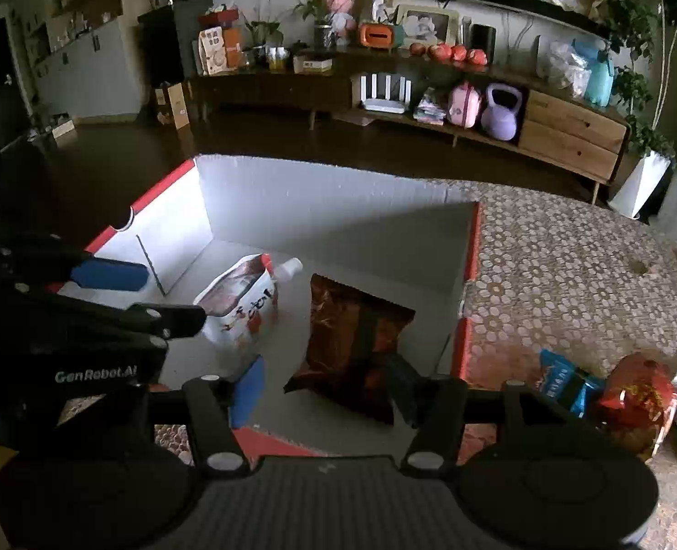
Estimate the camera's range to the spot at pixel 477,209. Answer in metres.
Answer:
0.24 metres.
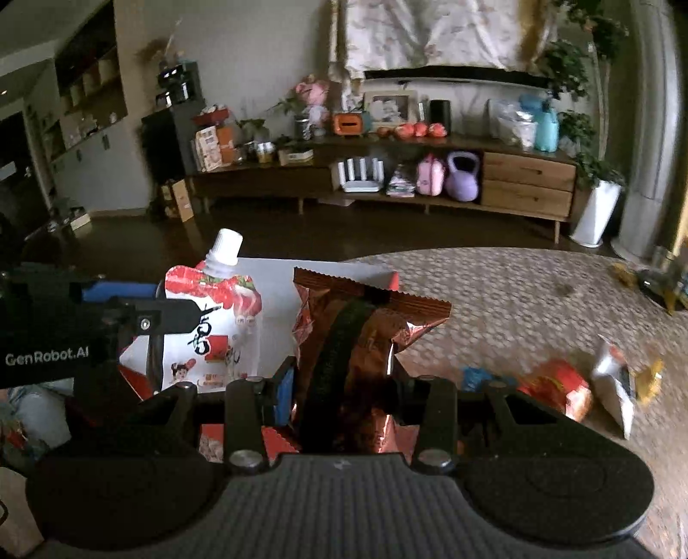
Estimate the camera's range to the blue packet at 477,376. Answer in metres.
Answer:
0.32 metres.
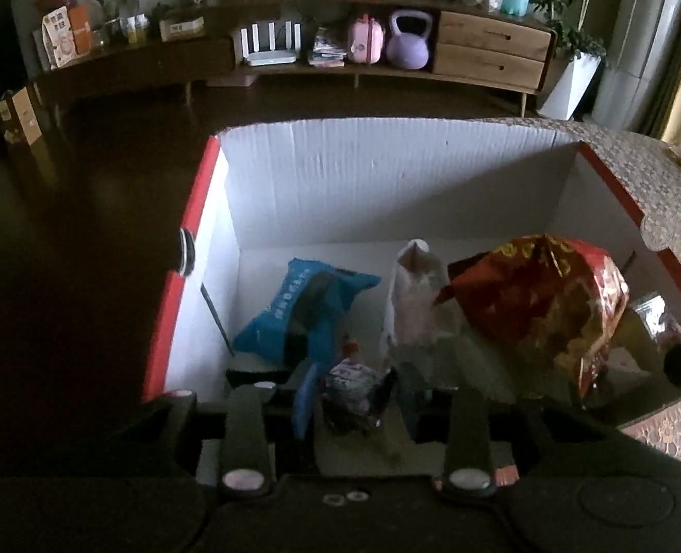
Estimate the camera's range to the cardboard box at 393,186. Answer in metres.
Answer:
0.28 metres.
